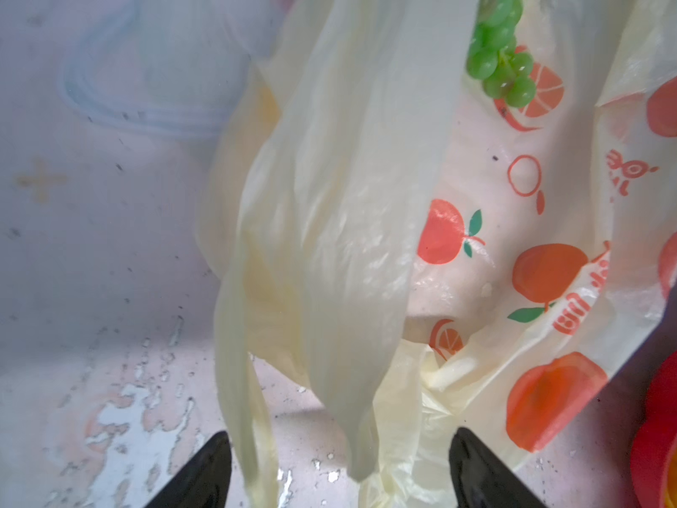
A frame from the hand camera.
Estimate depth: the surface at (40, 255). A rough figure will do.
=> 0.16 meters
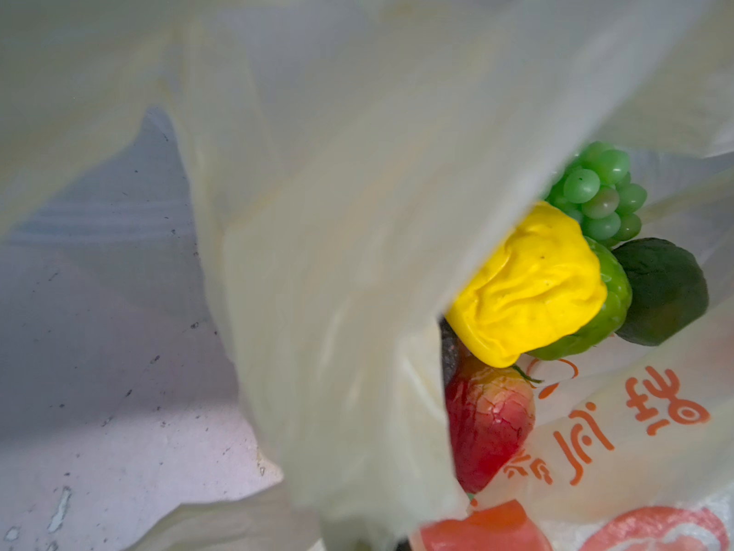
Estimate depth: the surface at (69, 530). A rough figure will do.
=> 0.13 meters
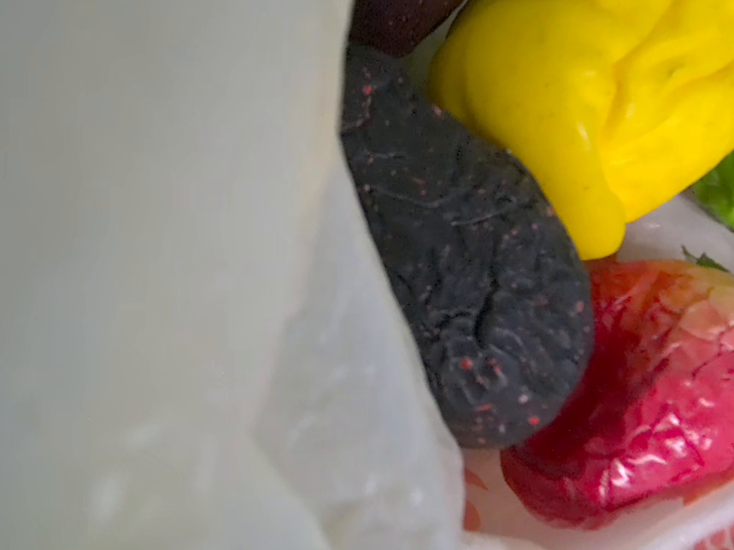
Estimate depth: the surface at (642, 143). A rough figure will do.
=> 0.11 meters
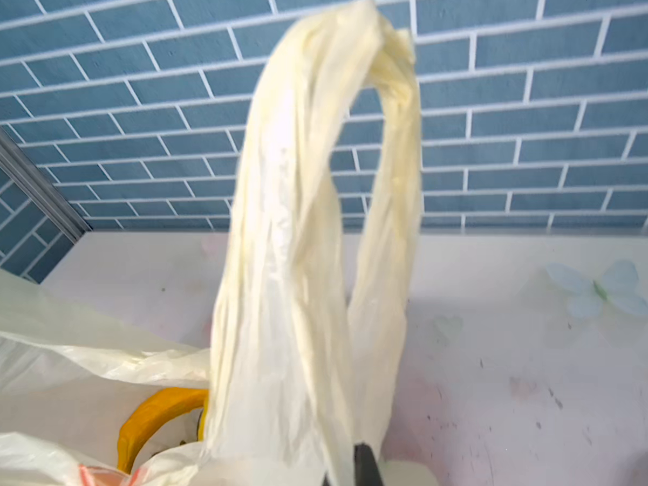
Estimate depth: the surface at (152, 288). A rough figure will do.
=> 0.62 meters
